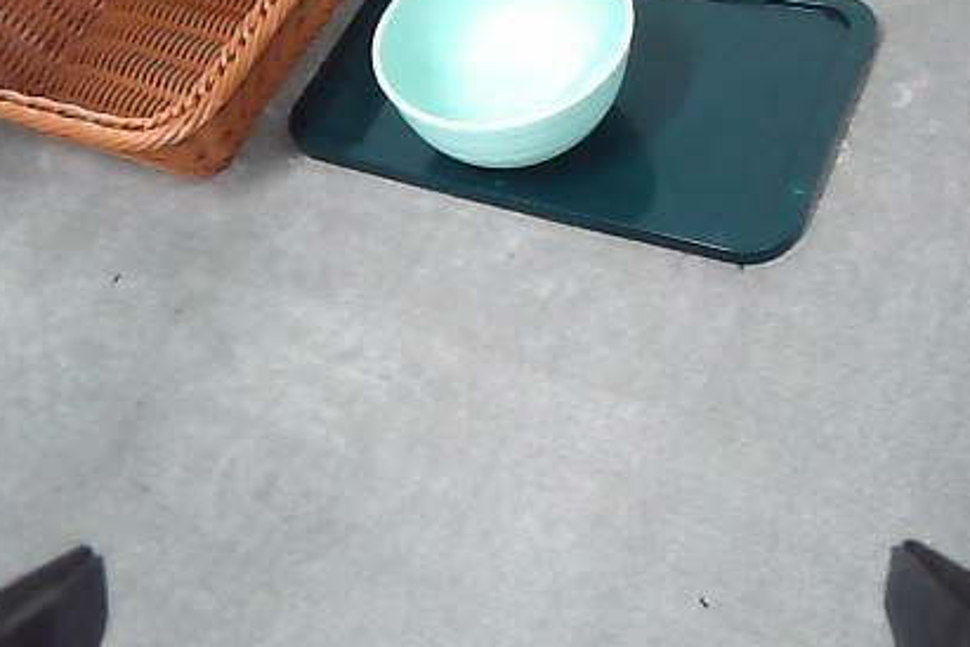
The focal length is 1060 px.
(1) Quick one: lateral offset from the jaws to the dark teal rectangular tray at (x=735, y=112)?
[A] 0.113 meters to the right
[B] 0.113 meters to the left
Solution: [A] 0.113 meters to the right
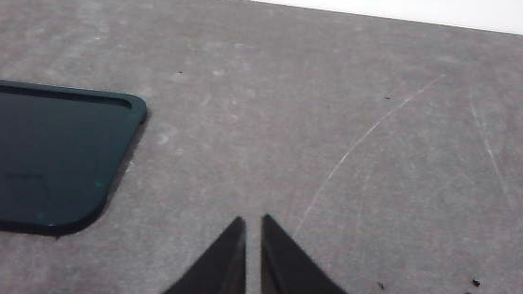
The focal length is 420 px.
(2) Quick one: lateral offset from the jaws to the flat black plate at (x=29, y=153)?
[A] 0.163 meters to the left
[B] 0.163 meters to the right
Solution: [A] 0.163 meters to the left
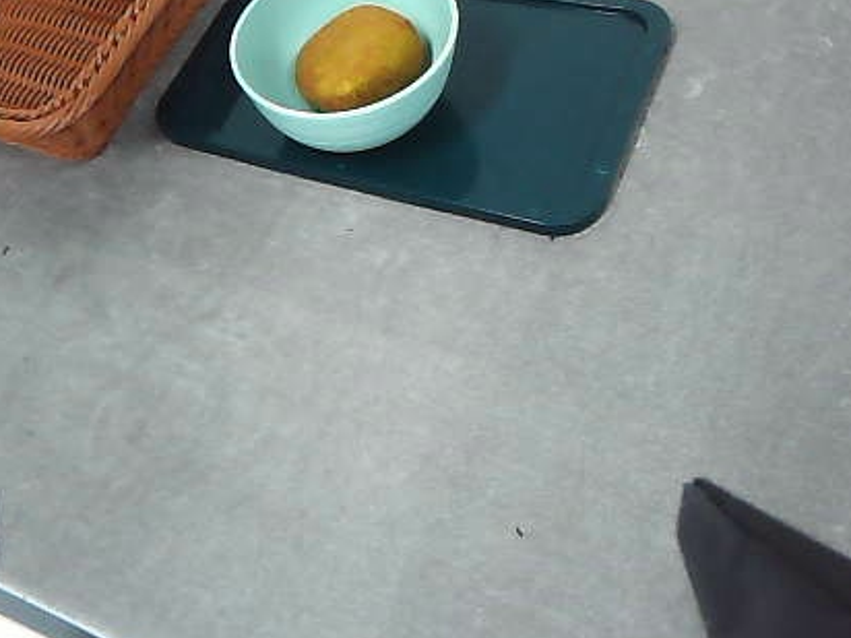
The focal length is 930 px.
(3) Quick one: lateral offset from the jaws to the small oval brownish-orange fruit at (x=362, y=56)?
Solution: 0.013 meters to the right
